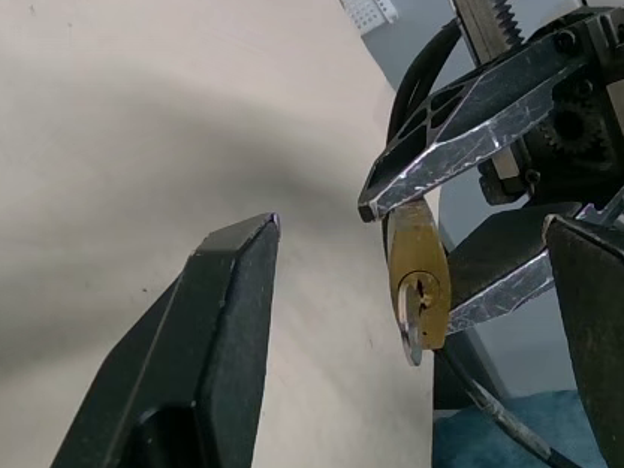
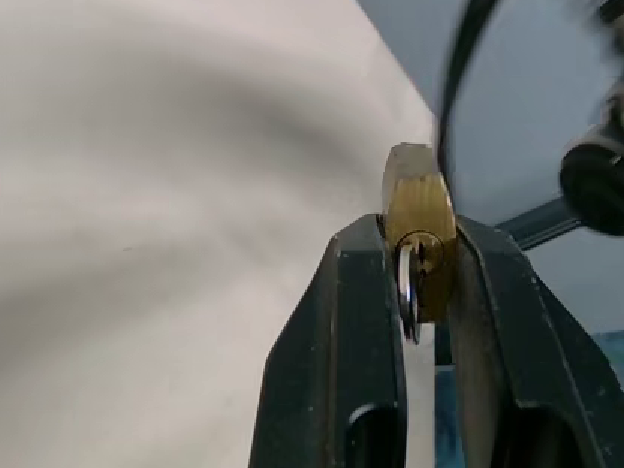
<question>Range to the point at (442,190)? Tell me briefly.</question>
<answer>3.6 inches.</answer>
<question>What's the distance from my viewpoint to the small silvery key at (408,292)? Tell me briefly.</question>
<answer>Maybe 3.3 inches.</answer>
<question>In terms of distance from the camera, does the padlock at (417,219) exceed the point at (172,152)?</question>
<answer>No.</answer>
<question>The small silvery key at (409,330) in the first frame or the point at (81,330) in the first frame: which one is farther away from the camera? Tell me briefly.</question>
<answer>The point at (81,330) in the first frame is the farther one.</answer>
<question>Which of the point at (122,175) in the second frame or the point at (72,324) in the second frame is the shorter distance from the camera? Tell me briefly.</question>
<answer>The nearer one is the point at (72,324) in the second frame.</answer>
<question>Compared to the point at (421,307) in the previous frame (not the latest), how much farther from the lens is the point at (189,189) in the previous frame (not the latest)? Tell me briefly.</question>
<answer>Looks like 5.2 inches.</answer>
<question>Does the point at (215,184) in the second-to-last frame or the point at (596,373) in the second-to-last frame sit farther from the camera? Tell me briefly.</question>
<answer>The point at (215,184) in the second-to-last frame, I'd say.</answer>
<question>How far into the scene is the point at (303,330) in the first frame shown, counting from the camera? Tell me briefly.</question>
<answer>Around 10.4 inches.</answer>
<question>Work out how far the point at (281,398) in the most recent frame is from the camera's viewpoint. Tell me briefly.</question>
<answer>It's roughly 2.6 inches from the lens.</answer>
